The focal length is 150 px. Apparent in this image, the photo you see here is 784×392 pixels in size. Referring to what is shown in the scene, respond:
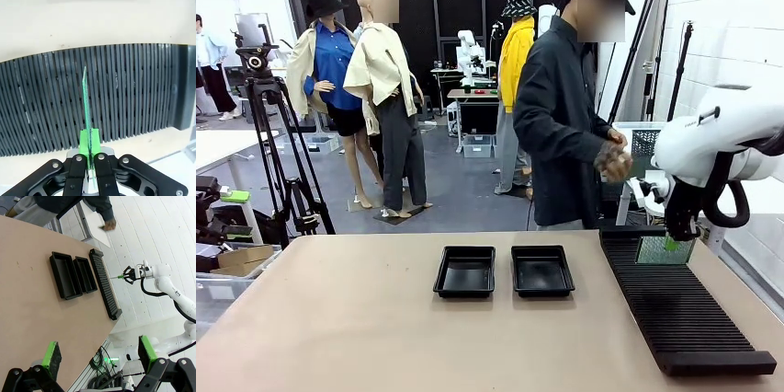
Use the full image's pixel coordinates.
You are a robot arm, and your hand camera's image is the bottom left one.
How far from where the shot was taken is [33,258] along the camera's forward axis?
17.87 inches

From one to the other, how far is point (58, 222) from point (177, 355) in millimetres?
2871

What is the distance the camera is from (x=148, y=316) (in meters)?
2.010

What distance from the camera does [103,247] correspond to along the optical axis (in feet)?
6.891

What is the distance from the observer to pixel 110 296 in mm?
1008

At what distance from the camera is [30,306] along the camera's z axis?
39.5 centimetres

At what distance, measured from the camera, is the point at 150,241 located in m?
1.864

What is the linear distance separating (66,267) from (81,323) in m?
0.255

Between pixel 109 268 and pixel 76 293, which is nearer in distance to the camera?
pixel 76 293

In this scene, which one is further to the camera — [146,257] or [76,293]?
[146,257]

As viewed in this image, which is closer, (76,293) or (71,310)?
(71,310)

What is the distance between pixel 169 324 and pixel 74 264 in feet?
5.709

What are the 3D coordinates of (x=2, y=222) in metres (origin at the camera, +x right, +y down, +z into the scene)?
(-0.293, -0.219, 0.345)

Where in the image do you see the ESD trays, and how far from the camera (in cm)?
(65,274), 61.3 cm

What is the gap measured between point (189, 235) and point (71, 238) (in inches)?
68.62

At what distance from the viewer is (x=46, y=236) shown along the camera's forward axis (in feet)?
1.824

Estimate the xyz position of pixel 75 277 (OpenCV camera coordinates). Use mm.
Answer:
(-100, -73, 645)

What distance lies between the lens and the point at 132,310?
6.820 feet
